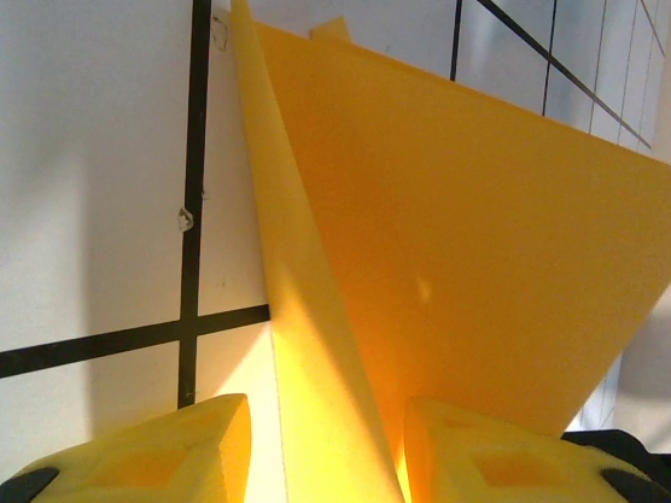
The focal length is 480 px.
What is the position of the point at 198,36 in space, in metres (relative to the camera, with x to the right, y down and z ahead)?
(-0.025, -0.039, 0.085)

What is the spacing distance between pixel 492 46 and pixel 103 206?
161mm

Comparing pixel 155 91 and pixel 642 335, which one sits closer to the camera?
pixel 155 91

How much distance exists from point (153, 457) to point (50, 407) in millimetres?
19

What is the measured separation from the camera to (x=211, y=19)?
0.283 ft

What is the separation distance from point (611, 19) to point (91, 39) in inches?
14.09

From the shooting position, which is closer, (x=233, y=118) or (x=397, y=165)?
(x=233, y=118)

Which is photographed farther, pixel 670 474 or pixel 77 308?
pixel 670 474

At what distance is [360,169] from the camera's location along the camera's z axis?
11.5 centimetres

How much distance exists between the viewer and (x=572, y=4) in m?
0.25

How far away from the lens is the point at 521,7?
199mm

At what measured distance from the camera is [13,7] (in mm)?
62

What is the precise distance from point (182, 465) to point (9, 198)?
4.5 centimetres

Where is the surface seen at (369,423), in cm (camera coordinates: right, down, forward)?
(0.7, 3.4, 9.5)

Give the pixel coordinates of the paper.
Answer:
(454, 230)

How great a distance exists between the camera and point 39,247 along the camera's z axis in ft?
0.23

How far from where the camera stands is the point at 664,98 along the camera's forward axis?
1.813 ft

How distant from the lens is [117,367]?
3.20 inches
